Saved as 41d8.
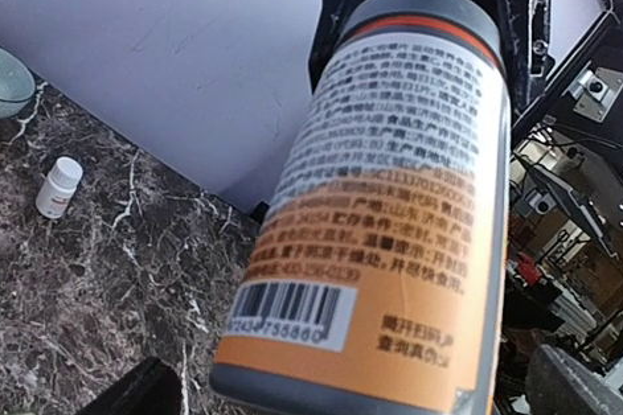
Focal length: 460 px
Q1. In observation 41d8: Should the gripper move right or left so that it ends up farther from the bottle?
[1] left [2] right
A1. [2] right

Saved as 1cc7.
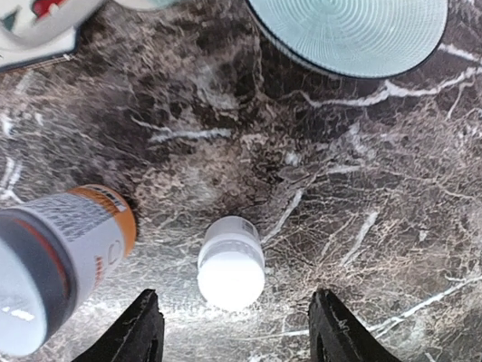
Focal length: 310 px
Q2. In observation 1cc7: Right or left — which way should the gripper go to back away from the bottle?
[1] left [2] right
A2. [2] right

